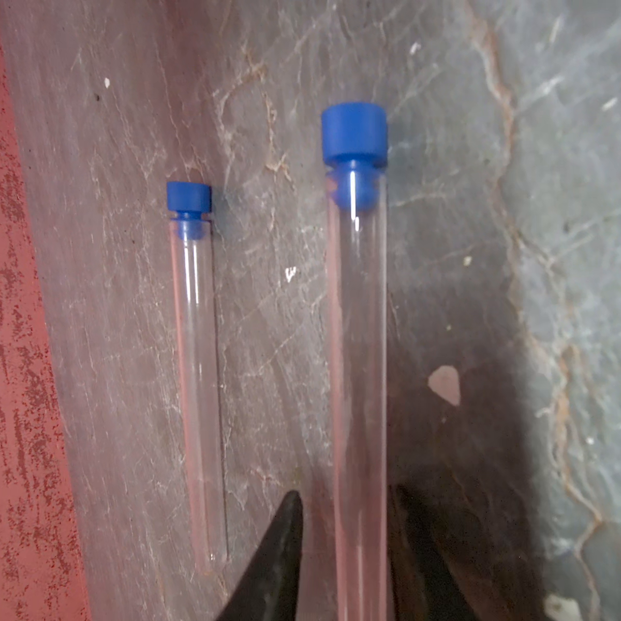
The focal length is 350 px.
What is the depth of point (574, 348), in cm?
6.7
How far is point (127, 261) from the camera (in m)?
0.215
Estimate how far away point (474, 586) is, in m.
0.086
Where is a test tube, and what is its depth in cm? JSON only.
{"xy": [189, 197], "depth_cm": 13.6}
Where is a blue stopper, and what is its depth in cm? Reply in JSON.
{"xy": [354, 121], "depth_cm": 7.8}
